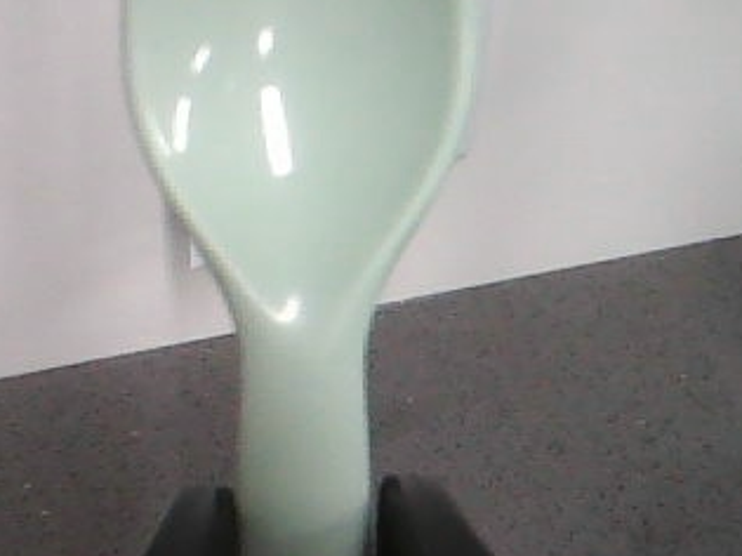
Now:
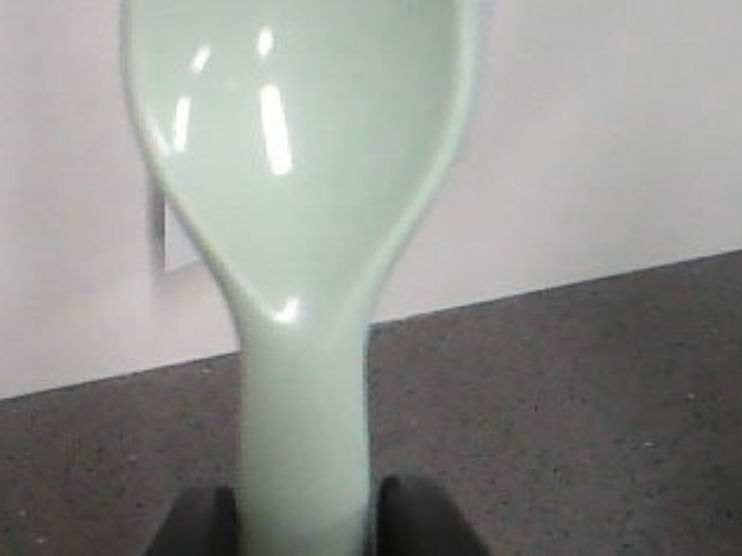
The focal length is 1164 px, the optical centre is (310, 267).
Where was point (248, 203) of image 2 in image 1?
moved
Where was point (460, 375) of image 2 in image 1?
[457, 356]
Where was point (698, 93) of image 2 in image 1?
[692, 79]
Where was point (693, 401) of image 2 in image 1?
[686, 382]
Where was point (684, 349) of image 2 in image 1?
[677, 332]
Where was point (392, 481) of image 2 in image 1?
on the gripper
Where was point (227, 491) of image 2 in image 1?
on the gripper
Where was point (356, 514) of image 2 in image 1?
on the gripper
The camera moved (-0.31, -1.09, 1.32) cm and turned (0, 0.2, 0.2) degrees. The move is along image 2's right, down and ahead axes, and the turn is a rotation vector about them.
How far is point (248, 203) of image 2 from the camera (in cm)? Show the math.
Same point in image 1: it moved, so can't triangulate
Depth by eye ≈ 11.9 cm
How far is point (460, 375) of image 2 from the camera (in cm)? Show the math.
Same point in image 1: (457, 356)
Lens distortion: small
With the camera's turn undone = (457, 356) rotated by (0, -0.2, -0.2) degrees = (453, 355)
Parallax in y = 355 − 375 = -20 px
Pixels from centre = 355 − 267 = 88 px
Depth = (focal length × move down − pixels from centre × move ahead) / parallax = (1164 × (-1.09) − 88 × 1.32) / (-20) = (-1268.76 − 116.16) / (-20) = -1384.92 / (-20) = 69.2 cm
